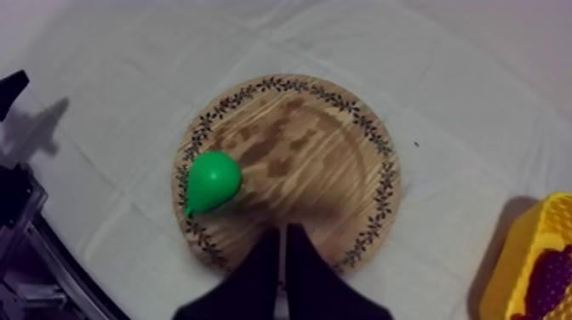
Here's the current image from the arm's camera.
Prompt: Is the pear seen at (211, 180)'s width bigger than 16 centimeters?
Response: No

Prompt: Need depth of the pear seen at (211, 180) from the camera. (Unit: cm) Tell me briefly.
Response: Roughly 39.0 centimeters.

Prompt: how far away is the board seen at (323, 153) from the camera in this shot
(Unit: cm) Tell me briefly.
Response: Roughly 45.1 centimeters from the viewpoint.

